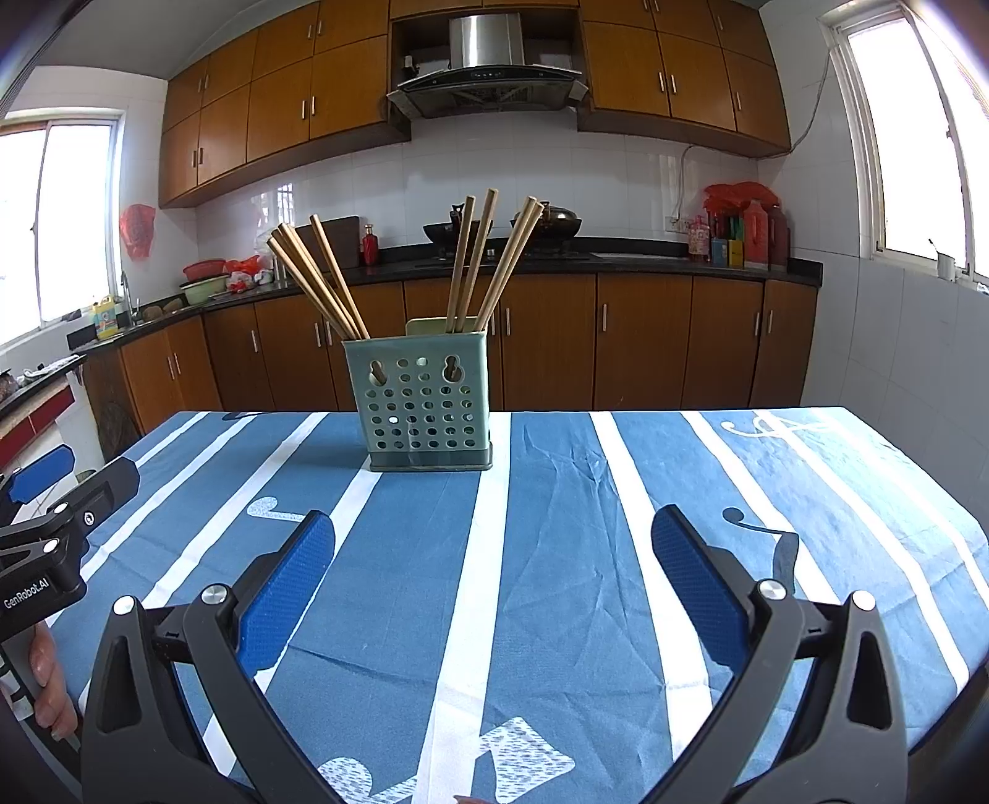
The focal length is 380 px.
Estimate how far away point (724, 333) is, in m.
1.402
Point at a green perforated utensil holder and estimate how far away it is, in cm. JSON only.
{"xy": [420, 386], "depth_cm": 34.3}
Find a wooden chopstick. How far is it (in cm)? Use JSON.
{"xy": [468, 294], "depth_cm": 29.4}
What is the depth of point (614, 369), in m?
1.508
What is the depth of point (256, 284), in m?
1.856
